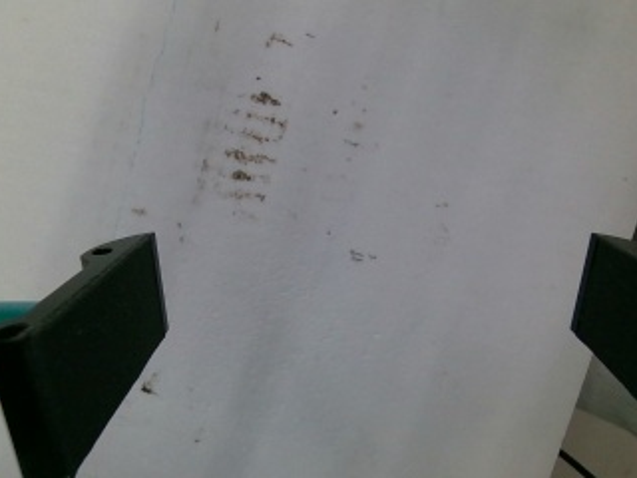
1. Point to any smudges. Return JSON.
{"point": [247, 150]}
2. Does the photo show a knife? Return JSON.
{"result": false}
